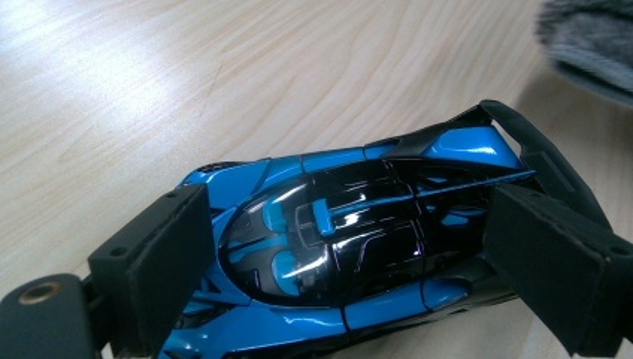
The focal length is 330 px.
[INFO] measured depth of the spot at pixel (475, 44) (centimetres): 20.4
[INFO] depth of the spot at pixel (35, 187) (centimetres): 13.4
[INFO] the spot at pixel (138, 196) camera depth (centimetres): 13.4
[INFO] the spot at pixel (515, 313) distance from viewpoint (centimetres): 11.4
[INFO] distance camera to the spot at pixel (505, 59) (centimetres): 19.7
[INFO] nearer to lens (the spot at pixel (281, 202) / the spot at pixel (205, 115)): spot at pixel (281, 202)
